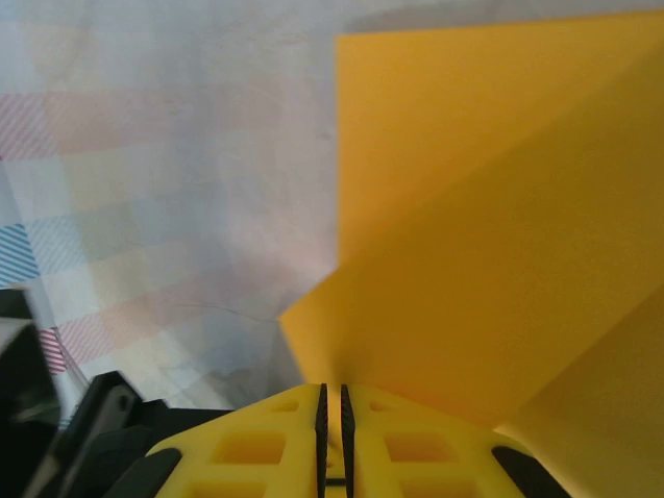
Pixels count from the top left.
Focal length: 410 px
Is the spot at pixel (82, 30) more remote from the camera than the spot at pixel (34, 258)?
no
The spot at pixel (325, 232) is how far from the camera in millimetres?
113 mm
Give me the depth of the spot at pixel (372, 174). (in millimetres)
91 mm
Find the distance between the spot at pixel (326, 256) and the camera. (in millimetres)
115 mm
